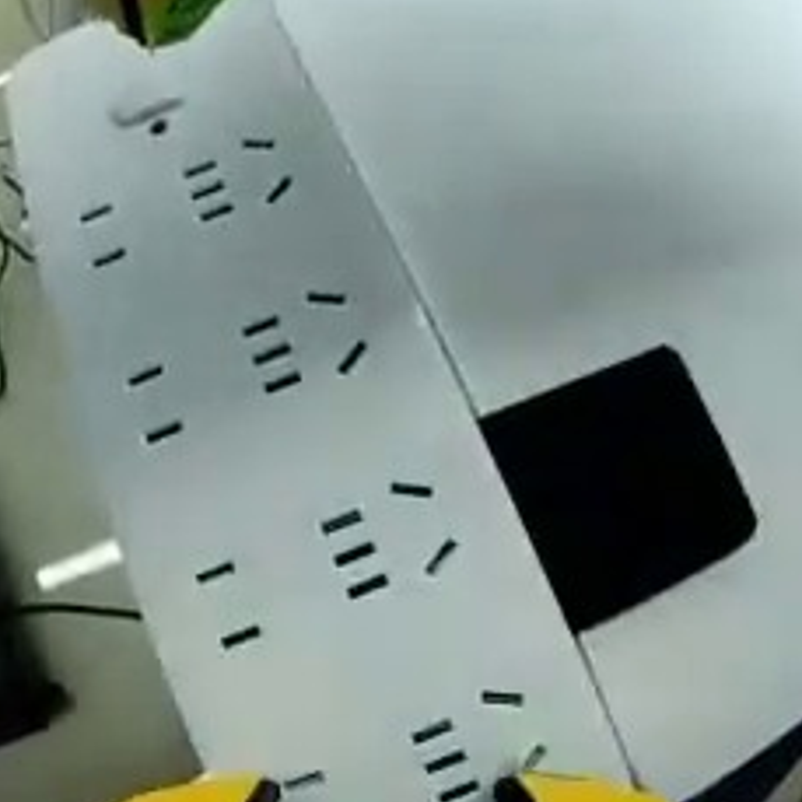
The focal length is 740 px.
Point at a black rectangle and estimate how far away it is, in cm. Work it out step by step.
Pixel: (614, 460)
Endpoints: (577, 380), (670, 588)
Apparent size = √((670 - 577)² + (588 - 380)²) = 228 px
Real size ≈ 5.0 cm
Distance = focal length · real size / apparent size = 740 · 5.0 / 228 = 16.2 cm
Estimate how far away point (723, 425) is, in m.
0.16
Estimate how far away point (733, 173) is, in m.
0.18
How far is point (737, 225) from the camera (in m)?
0.18
